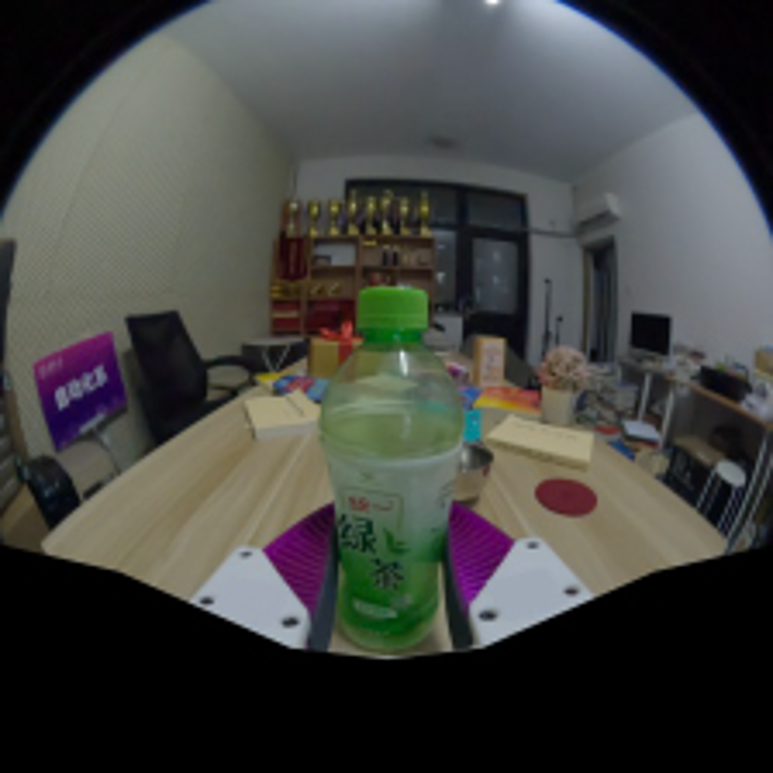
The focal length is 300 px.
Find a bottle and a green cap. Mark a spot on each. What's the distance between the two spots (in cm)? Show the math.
Bottle: at (391, 419), depth ~ 9.2 cm
Green cap: at (381, 308), depth ~ 10.1 cm
Difference across the image ~ 3.7 cm
Depth difference = 10.1 - 9.2 = 0.9 cm
Straight-line distance = sqrt(difference across the image**2 + depth difference**2) = sqrt(3.7**2 + 0.9**2) = 3.8 cm
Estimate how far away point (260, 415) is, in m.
0.517
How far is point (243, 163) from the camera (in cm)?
174.2
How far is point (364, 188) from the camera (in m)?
2.830
